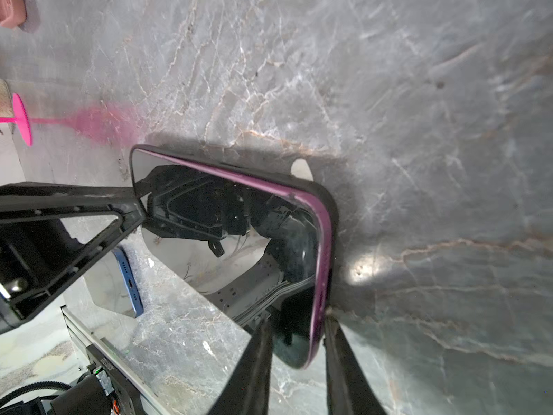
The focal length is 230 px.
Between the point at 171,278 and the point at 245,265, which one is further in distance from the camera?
the point at 171,278

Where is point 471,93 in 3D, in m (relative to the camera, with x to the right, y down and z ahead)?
(0.051, -0.028, 0.057)

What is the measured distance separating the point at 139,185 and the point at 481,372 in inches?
7.63

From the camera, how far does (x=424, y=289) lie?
0.075 meters

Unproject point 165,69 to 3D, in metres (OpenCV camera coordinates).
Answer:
(-0.063, -0.075, 0.138)

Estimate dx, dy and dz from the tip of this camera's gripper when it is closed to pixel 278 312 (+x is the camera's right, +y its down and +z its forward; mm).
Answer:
(-6, -4, 9)

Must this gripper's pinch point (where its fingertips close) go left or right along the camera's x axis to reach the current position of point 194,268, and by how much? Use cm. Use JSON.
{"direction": "left", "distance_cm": 5.6}

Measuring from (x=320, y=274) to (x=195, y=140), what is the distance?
0.099 m

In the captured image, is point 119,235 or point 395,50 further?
point 119,235

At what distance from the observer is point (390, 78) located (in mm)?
68

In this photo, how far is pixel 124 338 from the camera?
0.328 meters

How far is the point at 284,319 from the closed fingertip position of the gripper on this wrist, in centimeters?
0.8

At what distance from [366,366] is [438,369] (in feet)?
0.092

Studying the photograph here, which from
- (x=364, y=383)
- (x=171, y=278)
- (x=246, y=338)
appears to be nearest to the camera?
(x=364, y=383)

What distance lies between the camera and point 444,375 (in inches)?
3.06

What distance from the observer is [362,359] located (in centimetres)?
9.8

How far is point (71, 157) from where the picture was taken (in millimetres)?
293

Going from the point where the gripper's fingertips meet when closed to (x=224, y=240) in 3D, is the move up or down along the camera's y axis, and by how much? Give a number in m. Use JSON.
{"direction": "up", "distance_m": 0.032}

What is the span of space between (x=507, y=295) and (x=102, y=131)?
0.918 feet

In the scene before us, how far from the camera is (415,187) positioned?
0.070 m

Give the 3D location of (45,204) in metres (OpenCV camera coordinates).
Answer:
(-0.126, -0.002, 0.141)

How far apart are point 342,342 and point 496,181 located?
6.4 centimetres

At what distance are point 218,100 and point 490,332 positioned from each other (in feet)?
0.444

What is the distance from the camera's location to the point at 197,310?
0.182 m

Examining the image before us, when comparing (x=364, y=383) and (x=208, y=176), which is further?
(x=208, y=176)

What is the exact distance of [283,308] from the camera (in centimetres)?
10.2

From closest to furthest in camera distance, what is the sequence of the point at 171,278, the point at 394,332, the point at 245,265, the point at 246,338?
the point at 394,332, the point at 245,265, the point at 246,338, the point at 171,278
